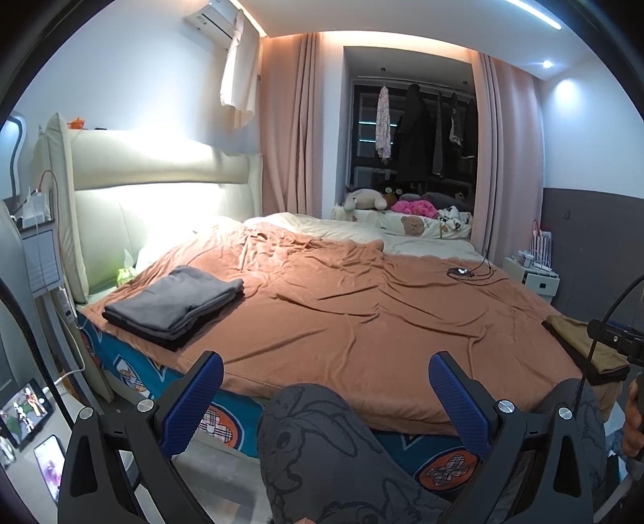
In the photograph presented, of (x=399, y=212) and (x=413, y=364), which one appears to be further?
(x=399, y=212)

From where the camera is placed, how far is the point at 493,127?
134.2cm

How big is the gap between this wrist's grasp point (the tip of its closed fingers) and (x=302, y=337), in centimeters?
41.9

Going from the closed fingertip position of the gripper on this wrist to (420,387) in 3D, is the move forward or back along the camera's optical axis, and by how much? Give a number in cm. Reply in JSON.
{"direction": "forward", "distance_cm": 26.1}

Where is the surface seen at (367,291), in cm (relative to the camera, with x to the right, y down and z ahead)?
(15.1, 4.0, 83.8)

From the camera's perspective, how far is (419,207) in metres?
1.95

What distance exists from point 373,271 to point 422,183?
1757mm

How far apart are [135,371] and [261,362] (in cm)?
36.9

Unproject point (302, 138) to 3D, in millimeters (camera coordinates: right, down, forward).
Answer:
(-161, -1126, 1751)

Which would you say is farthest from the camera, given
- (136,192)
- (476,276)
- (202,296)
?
(476,276)

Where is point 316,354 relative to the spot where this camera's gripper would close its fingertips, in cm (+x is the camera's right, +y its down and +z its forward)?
(-1.3, 11.5, 34.7)

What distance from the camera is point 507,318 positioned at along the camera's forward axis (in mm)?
640

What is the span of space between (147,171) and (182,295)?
29.47 inches

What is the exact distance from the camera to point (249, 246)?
3.564 ft

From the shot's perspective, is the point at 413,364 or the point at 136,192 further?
the point at 136,192

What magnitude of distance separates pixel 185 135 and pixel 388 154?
5.520ft

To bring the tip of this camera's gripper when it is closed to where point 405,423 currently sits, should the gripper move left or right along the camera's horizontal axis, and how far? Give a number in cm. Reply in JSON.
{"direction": "right", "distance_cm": 14.2}

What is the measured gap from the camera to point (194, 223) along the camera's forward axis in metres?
1.20

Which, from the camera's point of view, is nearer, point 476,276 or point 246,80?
point 476,276

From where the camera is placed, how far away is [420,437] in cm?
36.2

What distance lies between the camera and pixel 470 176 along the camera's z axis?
7.635 feet

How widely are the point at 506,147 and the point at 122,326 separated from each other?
2.47 m

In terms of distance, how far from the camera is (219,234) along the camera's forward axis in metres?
1.02

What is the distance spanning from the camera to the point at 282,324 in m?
0.59

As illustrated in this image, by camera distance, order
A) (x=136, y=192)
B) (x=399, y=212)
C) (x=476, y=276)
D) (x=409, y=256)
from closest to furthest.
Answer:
(x=136, y=192), (x=476, y=276), (x=409, y=256), (x=399, y=212)

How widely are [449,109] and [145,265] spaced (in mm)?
2716

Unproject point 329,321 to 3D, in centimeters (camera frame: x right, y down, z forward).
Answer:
(1.5, 10.5, 62.1)
